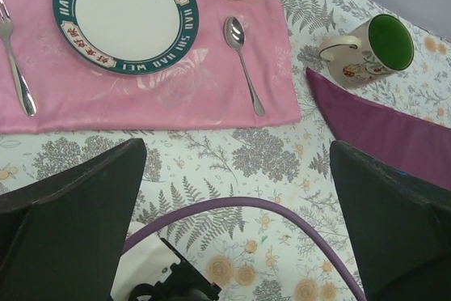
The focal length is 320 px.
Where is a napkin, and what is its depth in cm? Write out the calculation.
Location: (201, 92)
Edges: (14, 23), (283, 16)
Size in the image = √((283 - 14)² + (23 - 16)²) = 269 px
Real size ≈ 40.6 cm
Depth = focal length × real size / size in the image = 320 × 40.6 / 269 = 48.3 cm
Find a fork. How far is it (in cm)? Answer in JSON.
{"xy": [2, 25], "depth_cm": 40.1}
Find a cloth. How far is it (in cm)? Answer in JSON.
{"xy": [435, 153], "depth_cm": 65.5}
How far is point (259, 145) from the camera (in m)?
0.509
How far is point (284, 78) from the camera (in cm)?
53.9
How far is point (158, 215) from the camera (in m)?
0.427
